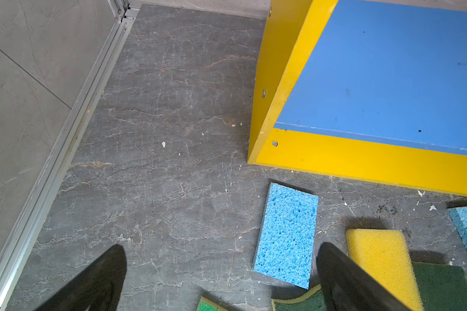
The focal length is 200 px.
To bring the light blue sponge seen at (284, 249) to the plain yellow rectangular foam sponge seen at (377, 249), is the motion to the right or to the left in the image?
right
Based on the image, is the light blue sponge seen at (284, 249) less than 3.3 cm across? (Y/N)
N
